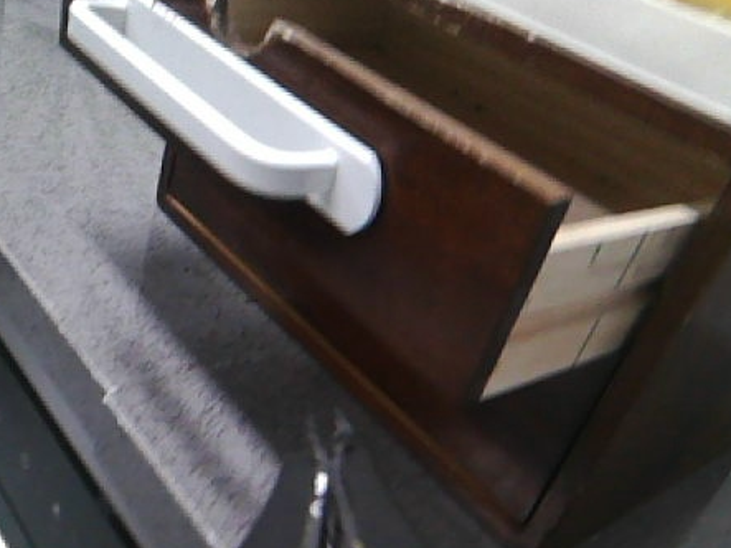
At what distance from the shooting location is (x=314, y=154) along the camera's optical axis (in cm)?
26.3

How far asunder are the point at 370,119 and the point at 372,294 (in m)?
0.058

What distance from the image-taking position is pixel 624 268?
0.881ft

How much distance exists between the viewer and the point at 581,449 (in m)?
0.330

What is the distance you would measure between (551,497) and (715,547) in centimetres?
12.9

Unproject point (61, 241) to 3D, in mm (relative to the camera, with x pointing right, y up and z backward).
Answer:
(-183, 19, -482)

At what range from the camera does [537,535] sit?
35.4cm

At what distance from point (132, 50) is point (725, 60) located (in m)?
0.217

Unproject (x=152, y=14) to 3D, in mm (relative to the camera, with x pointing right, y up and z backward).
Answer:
(-93, 113, -351)

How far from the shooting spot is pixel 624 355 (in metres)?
0.308

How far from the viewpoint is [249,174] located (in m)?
0.259

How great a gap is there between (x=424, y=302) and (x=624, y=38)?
0.129 meters

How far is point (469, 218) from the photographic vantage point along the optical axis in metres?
0.236

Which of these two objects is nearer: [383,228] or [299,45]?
[383,228]

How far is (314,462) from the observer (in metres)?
0.107

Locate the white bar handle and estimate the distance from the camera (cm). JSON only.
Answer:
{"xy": [216, 89], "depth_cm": 31.5}

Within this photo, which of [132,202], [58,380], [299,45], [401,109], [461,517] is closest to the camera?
[401,109]

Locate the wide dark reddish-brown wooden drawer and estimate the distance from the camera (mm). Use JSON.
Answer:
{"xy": [357, 264], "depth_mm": 276}

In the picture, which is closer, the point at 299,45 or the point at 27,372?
the point at 299,45
